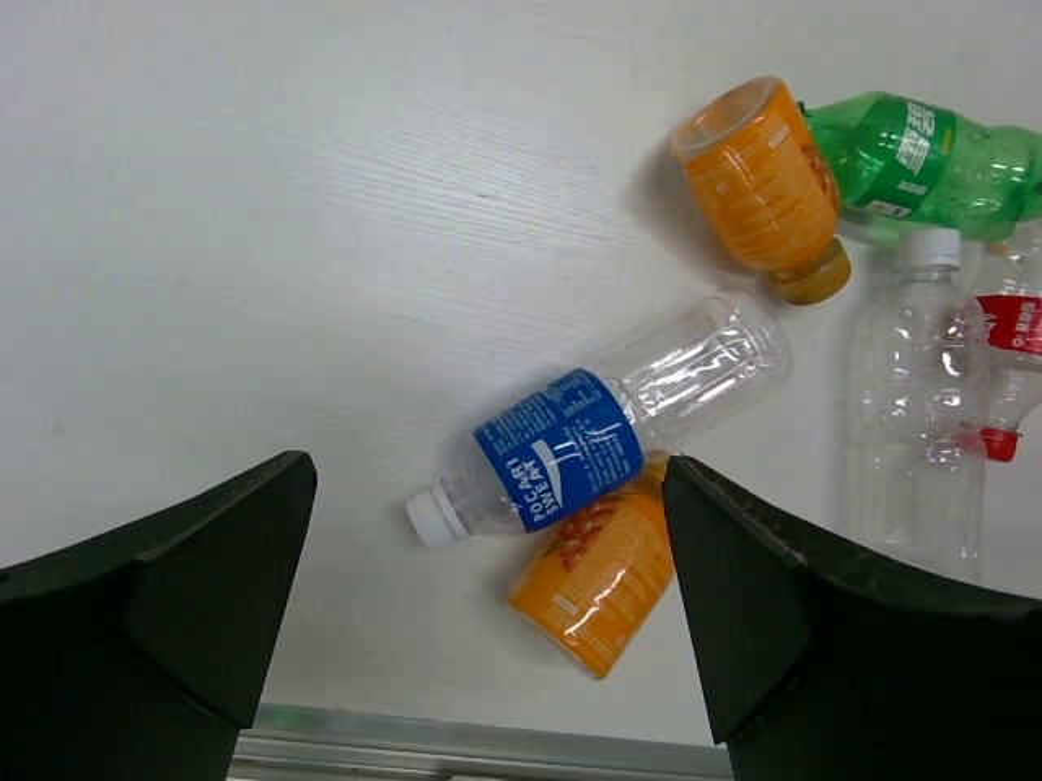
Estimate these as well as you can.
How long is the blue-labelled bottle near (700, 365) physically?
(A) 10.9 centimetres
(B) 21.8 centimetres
B

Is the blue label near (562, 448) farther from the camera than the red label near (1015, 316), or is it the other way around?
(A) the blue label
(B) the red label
B

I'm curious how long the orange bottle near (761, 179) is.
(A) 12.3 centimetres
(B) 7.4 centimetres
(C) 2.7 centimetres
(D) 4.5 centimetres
A

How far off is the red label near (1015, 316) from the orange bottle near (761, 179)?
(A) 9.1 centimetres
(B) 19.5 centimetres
B

